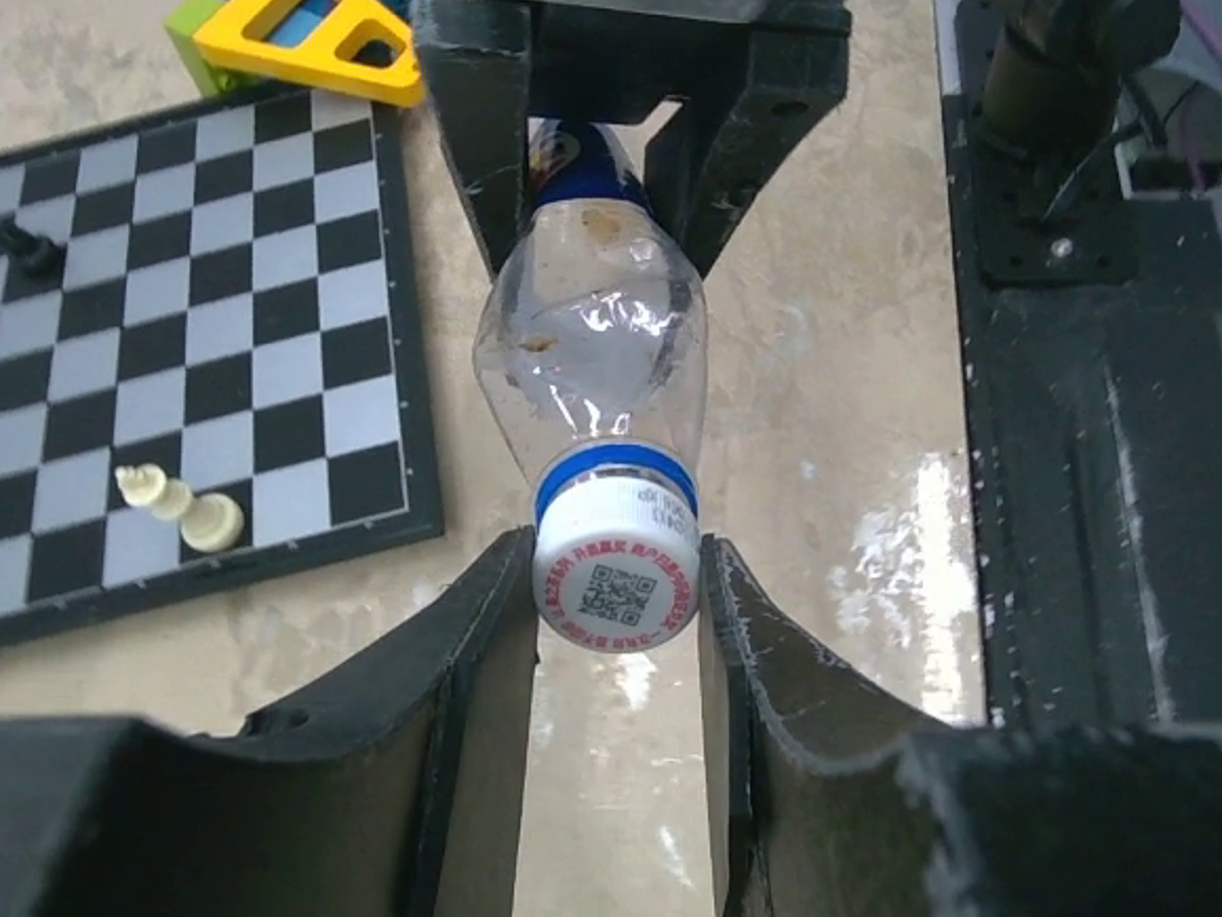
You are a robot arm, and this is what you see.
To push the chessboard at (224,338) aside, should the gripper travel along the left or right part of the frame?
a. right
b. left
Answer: b.
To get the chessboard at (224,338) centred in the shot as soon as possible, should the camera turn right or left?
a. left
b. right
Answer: a.
